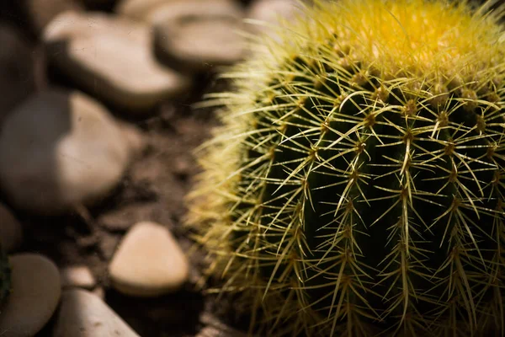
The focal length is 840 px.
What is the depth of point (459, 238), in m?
0.356
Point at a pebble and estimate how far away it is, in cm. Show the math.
Location: (112, 61)
Endpoints: (48, 25), (178, 96)
Apparent span = √((178 - 48)² + (96 - 25)²) = 148 px
Actual span ≈ 9.0 cm
Depth = focal length × actual span / apparent span = 840 × 9.0 / 148 = 51.1 cm
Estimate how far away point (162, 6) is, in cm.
57.0
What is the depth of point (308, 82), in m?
0.386
